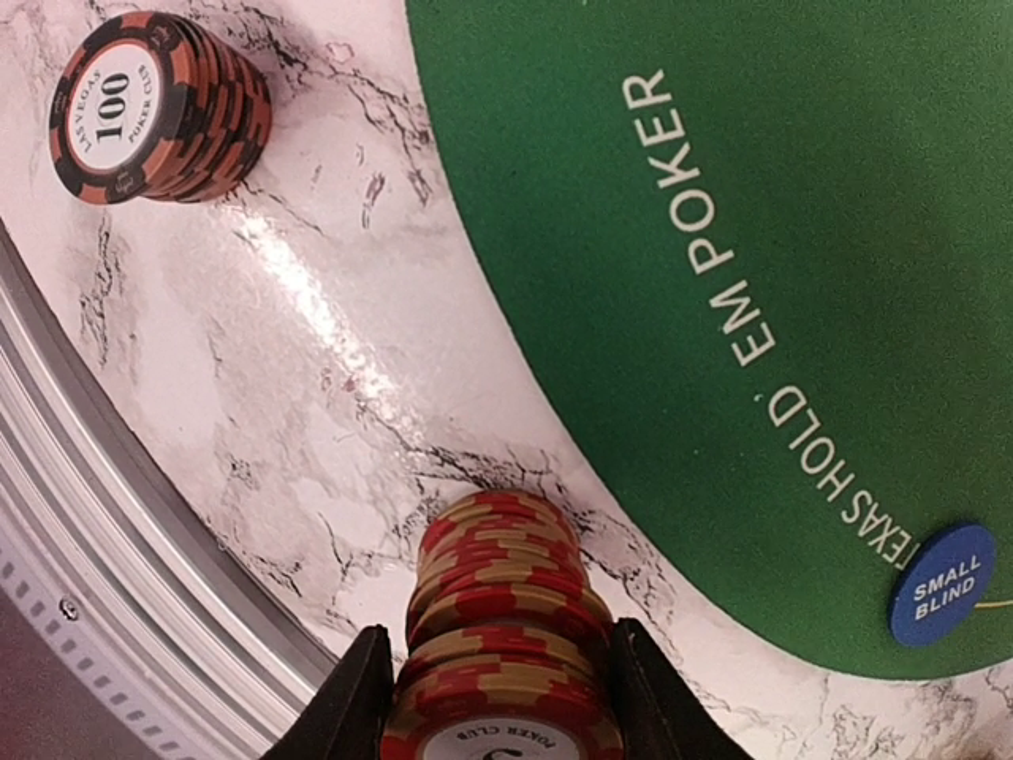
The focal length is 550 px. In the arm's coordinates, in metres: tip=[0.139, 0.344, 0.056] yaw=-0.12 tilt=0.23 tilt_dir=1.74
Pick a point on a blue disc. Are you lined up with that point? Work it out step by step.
Blue disc: pixel (940, 589)
Going straight down, the gripper lands at: (499, 652)
Gap right in the image ≈ 0.145 m
Gap up in the image ≈ -0.028 m (measured in the arm's xy plane; from this camera angle, the point appears above the landing spot)
Image right, in the arm's axes = (cos(yaw), sin(yaw)) = (cos(-0.12), sin(-0.12)) = (0.993, -0.120)
Image up, in the arm's axes = (-sin(yaw), cos(yaw)) = (0.120, 0.993)
Move = gap right * image right + gap up * image up = 0.145 * (0.993, -0.120) + (-0.028) * (0.120, 0.993) = (0.141, -0.045) m
Goal = tip + move = (0.139, 0.344) + (0.141, -0.045) = (0.280, 0.299) m
Length of the move = sqrt(0.141^2 + (-0.045)^2) = 0.148 m
Lined up (within 0.02 m)? 0.148 >= 0.02, so no
